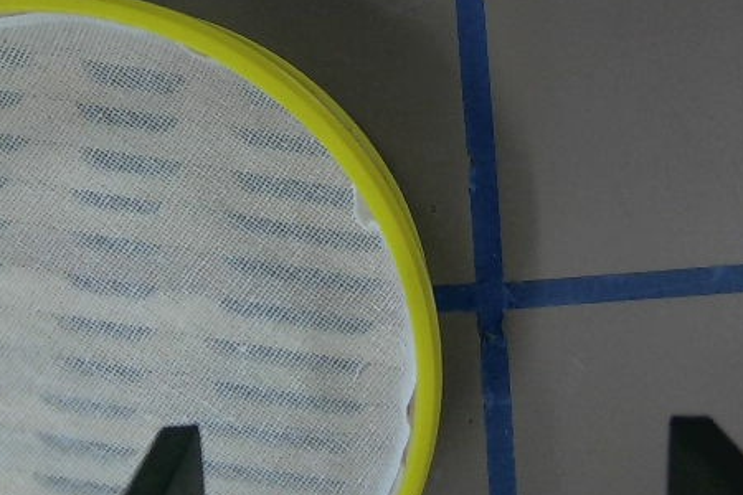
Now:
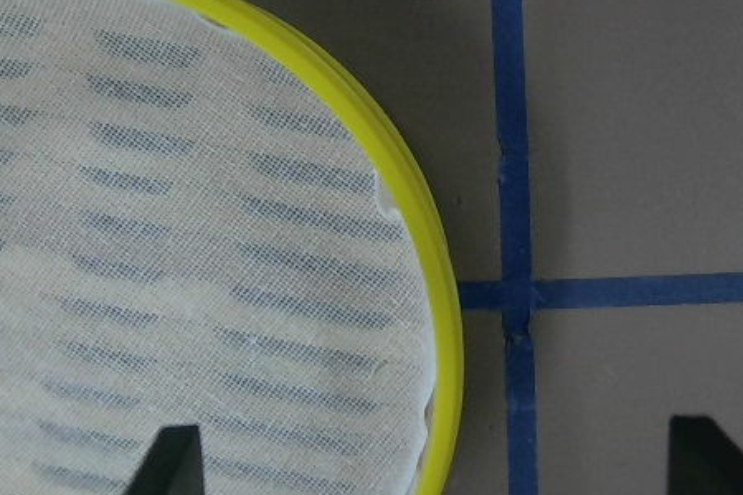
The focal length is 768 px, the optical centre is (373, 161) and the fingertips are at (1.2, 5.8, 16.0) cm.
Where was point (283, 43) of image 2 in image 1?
[262, 69]
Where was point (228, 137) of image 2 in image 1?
[213, 158]
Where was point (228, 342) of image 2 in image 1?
[219, 351]
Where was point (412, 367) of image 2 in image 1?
[394, 368]
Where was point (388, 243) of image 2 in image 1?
[368, 252]
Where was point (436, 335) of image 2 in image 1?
[416, 337]
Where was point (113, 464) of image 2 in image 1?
[112, 472]
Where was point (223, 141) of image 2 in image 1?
[209, 161]
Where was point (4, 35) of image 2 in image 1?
out of view
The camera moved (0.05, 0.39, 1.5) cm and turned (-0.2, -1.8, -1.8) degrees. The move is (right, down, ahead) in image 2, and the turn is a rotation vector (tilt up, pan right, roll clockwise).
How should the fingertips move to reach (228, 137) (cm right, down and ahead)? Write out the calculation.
Match in image 1: (213, 158)
Lens distortion: small
With the camera's turn undone = (213, 158) rotated by (0.2, 1.8, 1.8) degrees = (238, 151)
Shift in y = 151 - 137 = 14 px
Pixels from centre = 151 - 161 = -10 px
Depth = (focal length · move down - pixels from centre · move ahead) / shift = (768 · 0.39 - (-10) · 1.5) / 14 = (299.52 - (-15)) / 14 = 314.52 / 14 = 22.5 cm
Right of the camera = (x - centre x) · depth / focal length = (228 - 373) · 22.5 / 768 = -4.2 cm
Down from the camera = (y - centre y) · depth / focal length = (137 - 161) · 22.5 / 768 = -0.7 cm
From the fingertips = (right, down, depth) - fingertips = (-4.2, -0.7, 22.5) - (1.2, 5.8, 16.0) = (-5.4, -6.5, 6.5) cm
Is that point where the fingertips would close? no
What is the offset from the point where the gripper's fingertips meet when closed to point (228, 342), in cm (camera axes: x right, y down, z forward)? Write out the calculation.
Match in image 1: (219, 351)
Lens distortion: small
With the camera's turn undone = (219, 351) rotated by (0.2, 1.8, 1.8) degrees = (238, 343)
Shift in x = 238 - 228 = 10 px
Pixels from centre = 238 - 373 = -135 px
Depth = (focal length · move right - pixels from centre · move ahead) / shift = (768 · 0.05 - (-135) · 1.5) / 10 = (38.4 - (-202.5)) / 10 = 240.9 / 10 = 24.1 cm
Right of the camera = (x - centre x) · depth / focal length = (228 - 373) · 24.1 / 768 = -4.6 cm
Down from the camera = (y - centre y) · depth / focal length = (342 - 161) · 24.1 / 768 = 5.7 cm
From the fingertips = (right, down, depth) - fingertips = (-4.6, 5.7, 24.1) - (1.2, 5.8, 16.0) = (-5.8, -0.1, 8.1) cm
Is that point where the fingertips would close? no
